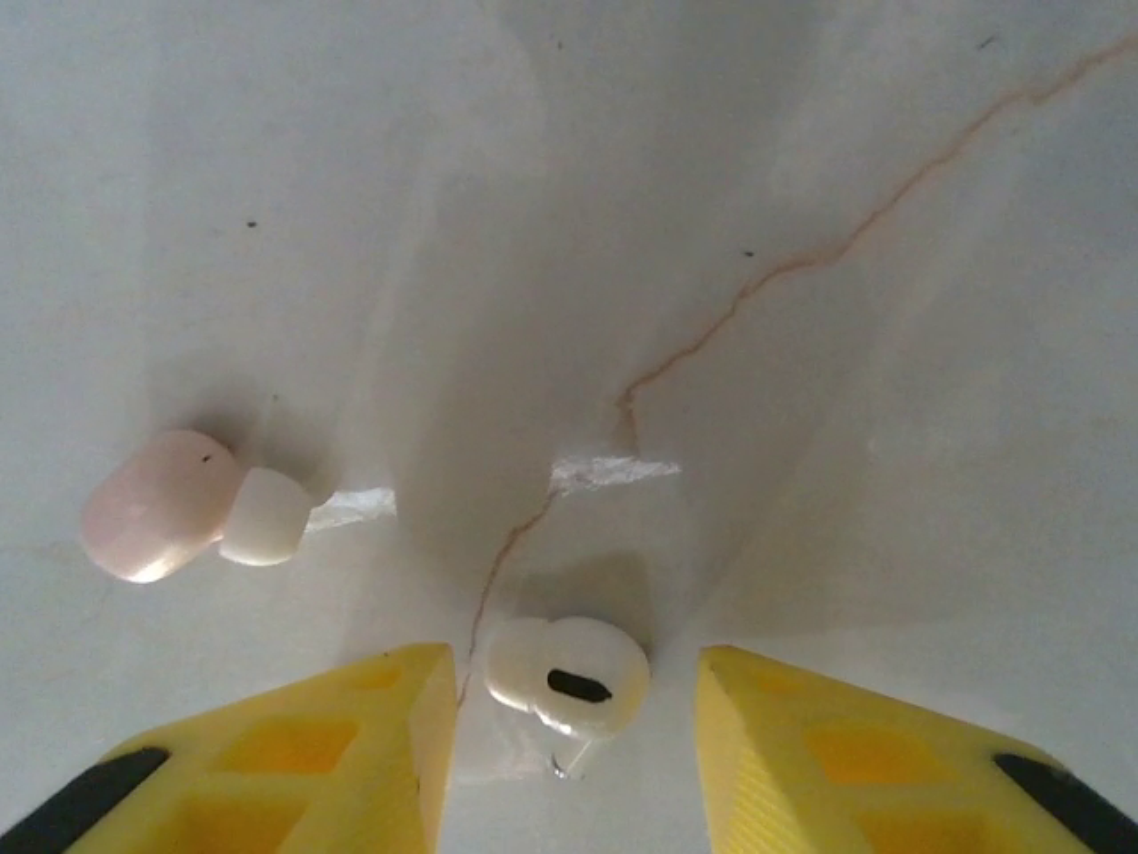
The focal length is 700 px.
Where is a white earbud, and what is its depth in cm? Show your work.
Location: (569, 676)
Edges: (511, 621), (620, 731)
Size in pixels = √((620 − 511)² + (731 − 621)²) = 155 px
Real size ≈ 2.1 cm
Distance = focal length × real size / size in pixels = 700 × 2.1 / 155 = 9.5 cm
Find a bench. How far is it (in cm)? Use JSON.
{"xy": [836, 408], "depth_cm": 7.7}
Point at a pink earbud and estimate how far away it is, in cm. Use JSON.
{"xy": [153, 509], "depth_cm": 8.1}
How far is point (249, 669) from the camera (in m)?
0.111
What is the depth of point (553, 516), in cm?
8.9
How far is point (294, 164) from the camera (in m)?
0.069
